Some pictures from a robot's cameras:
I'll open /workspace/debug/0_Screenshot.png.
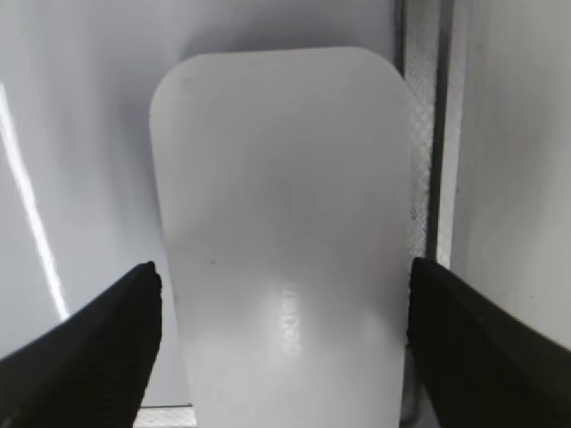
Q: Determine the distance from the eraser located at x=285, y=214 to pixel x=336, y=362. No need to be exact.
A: 5 centimeters
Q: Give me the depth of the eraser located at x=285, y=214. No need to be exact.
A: 11 centimeters
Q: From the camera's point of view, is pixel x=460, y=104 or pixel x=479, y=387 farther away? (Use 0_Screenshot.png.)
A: pixel x=460, y=104
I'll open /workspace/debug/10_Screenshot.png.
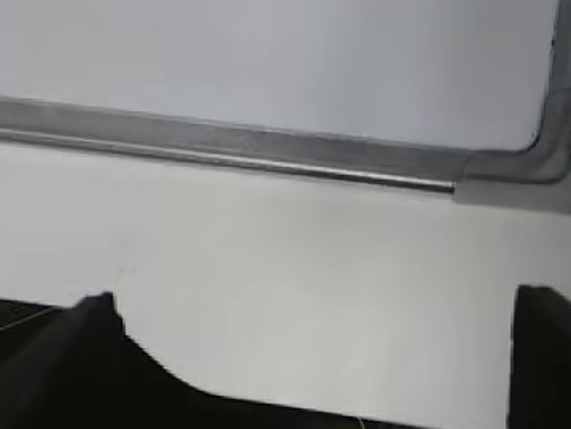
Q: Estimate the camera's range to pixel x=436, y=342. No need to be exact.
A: 29 centimeters
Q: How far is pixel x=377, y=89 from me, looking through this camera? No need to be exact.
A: 29 centimeters
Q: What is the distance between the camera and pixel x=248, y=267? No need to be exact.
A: 30 centimeters
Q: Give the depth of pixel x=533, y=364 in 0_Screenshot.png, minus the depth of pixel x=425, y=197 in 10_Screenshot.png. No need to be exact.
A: -22 centimeters
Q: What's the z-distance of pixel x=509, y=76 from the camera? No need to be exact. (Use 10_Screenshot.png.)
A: 28 centimeters
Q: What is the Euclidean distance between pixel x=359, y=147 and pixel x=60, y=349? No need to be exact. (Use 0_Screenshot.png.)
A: 8 centimeters
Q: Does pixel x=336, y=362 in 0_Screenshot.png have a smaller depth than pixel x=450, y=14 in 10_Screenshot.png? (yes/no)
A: yes
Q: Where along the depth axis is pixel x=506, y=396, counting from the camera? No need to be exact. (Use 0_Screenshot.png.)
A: 7 centimeters
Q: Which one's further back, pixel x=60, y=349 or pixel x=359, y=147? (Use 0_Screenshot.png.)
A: pixel x=359, y=147
